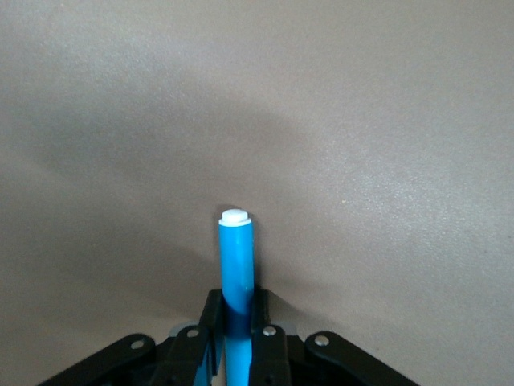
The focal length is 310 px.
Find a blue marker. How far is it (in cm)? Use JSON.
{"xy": [236, 227], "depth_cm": 13.6}
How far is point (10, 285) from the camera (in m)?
0.16
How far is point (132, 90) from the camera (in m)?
0.14
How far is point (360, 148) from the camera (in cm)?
13.9
